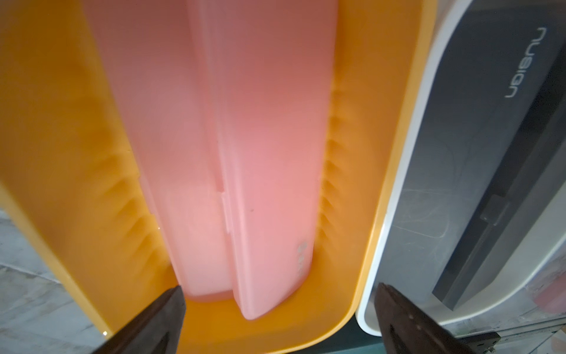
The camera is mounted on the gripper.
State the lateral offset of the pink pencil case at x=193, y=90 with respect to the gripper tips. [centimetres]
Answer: 4.4 centimetres left
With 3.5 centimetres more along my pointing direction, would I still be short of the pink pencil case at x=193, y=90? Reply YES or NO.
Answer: YES
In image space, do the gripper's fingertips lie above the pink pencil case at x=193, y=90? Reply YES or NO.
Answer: NO
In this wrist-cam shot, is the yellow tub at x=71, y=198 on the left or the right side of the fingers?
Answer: Left
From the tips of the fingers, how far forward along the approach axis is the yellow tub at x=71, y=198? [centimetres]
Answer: About 2.5 centimetres
